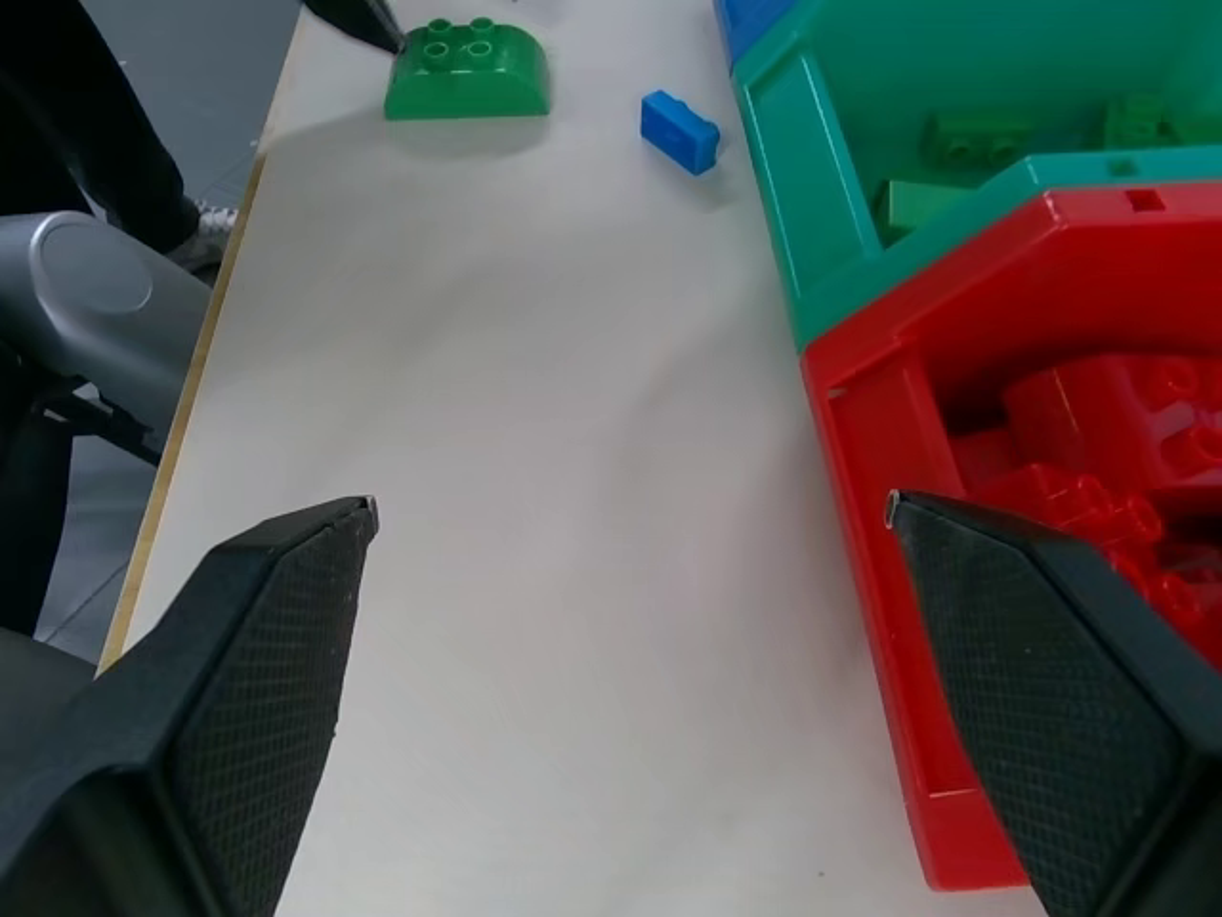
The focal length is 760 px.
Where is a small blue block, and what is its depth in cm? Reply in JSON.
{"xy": [690, 138], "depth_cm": 26.3}
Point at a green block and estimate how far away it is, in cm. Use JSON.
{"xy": [482, 67], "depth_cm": 28.0}
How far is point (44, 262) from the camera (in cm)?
38.0
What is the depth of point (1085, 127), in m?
0.262
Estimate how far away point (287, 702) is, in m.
0.072
